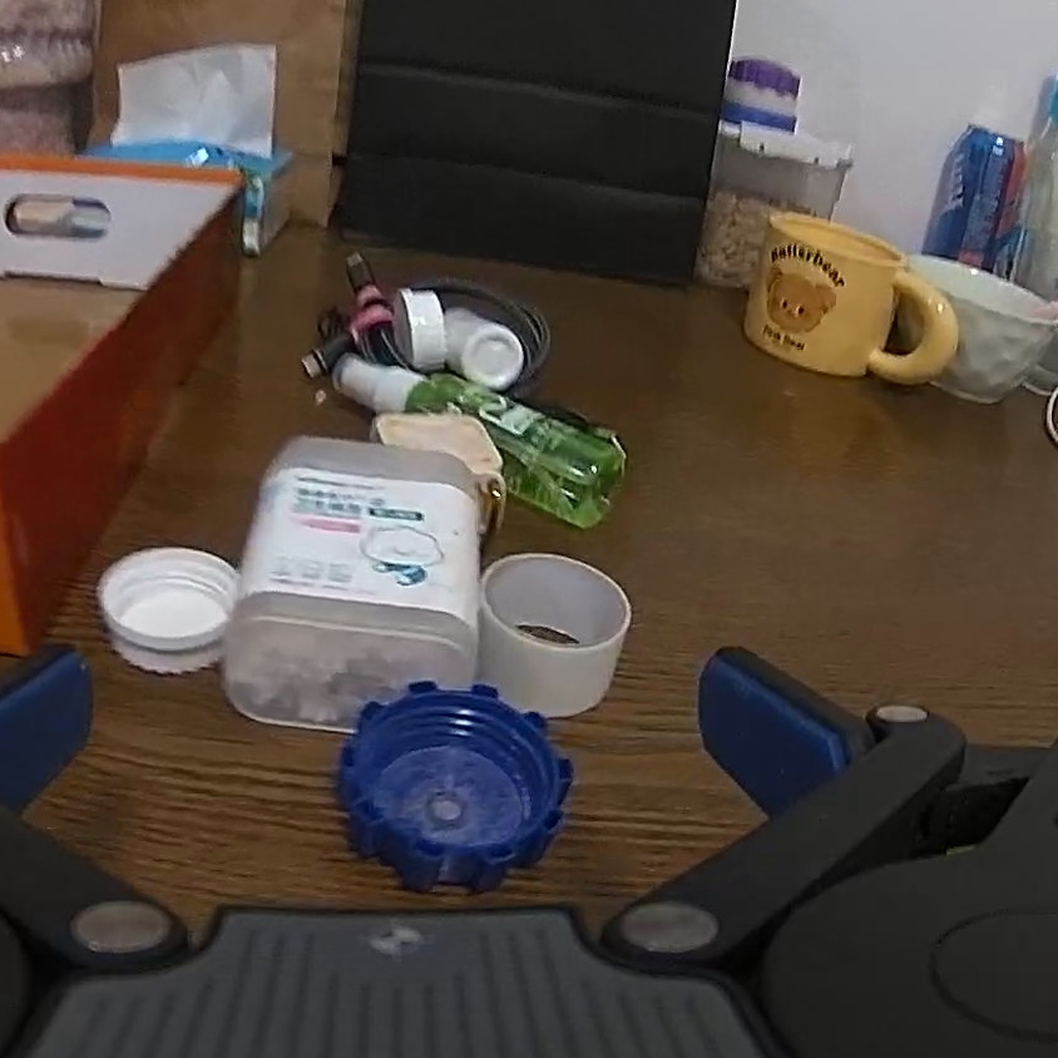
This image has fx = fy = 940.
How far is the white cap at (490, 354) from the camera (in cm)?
41.4
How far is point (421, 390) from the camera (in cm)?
37.5
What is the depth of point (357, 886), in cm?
19.7
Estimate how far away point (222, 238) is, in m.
0.45
